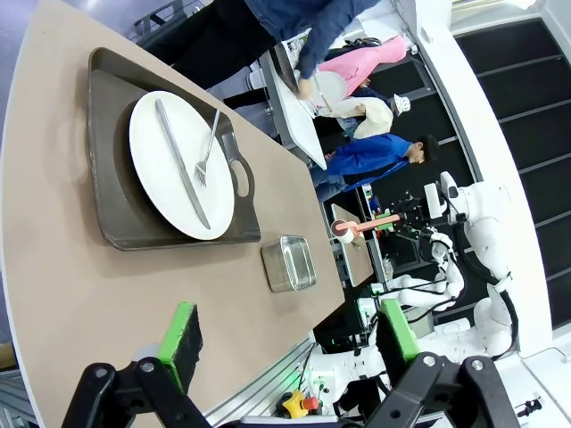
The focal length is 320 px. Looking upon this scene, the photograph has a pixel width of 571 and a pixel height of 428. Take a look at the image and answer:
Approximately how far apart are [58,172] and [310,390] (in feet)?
3.38

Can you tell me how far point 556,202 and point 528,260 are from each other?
3.213ft

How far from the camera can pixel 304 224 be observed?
1063mm

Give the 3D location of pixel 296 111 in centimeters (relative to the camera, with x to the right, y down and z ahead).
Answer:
(6.1, -54.3, 158.8)

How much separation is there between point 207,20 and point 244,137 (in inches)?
25.63

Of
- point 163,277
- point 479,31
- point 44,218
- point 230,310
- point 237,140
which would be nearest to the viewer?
point 44,218

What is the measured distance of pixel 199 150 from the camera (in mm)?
552

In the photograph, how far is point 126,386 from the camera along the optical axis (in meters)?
0.10

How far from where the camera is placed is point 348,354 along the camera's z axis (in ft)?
3.51

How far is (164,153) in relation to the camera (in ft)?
1.50

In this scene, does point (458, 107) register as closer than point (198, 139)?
No

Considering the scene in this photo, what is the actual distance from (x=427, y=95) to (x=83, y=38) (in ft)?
17.52

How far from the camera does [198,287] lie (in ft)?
1.54

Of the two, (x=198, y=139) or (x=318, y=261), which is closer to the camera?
(x=198, y=139)

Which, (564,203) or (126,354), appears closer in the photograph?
(126,354)

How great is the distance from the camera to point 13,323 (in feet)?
0.65

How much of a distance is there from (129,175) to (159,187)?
0.154 feet

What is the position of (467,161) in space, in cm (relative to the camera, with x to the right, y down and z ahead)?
(281.9, -87.8, 439.8)

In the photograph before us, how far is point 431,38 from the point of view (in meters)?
4.34

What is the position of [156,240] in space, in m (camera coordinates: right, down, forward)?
(-0.171, 0.029, 0.409)

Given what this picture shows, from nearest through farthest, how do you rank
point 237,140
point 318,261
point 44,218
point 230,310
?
1. point 44,218
2. point 230,310
3. point 237,140
4. point 318,261

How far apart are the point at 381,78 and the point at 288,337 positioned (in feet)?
17.46

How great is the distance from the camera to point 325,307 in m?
1.00
